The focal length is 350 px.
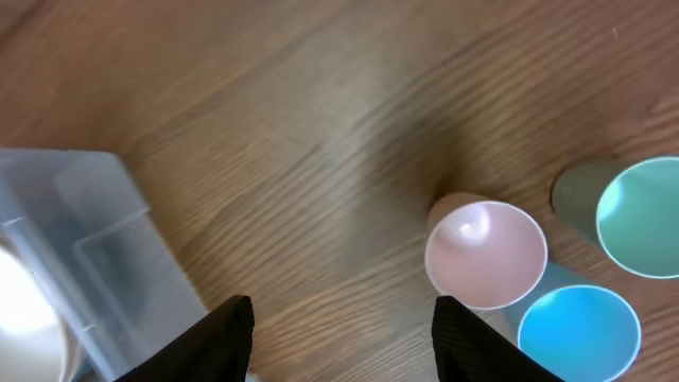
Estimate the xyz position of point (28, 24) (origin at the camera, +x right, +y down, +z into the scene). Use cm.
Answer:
(-29.5, -15.7, 32.7)

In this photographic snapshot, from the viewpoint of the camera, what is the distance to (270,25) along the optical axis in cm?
29.7

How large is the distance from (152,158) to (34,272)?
5.79 inches

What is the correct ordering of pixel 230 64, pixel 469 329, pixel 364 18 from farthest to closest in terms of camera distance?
pixel 230 64
pixel 364 18
pixel 469 329

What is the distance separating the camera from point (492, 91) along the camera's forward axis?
283 millimetres

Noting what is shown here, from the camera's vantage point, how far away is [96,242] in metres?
0.351

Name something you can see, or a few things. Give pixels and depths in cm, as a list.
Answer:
- blue cup (578, 331): 25.8 cm
- green cup (642, 216): 26.2 cm
- pink cup (487, 255): 27.9 cm

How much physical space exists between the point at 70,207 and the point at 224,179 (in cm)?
17.2

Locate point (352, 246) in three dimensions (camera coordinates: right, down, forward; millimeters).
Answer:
(15, 53, 323)

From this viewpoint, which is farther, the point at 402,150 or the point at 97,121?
the point at 97,121

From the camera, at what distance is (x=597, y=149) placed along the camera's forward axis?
0.917 ft

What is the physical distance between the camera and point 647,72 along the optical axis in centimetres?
26.5

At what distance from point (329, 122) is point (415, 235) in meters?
0.127

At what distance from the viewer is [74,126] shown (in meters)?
0.340

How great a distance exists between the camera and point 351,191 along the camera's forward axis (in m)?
0.314

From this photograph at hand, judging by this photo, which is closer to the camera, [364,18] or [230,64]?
[364,18]

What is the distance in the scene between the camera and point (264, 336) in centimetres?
35.3

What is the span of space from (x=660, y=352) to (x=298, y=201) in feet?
1.142
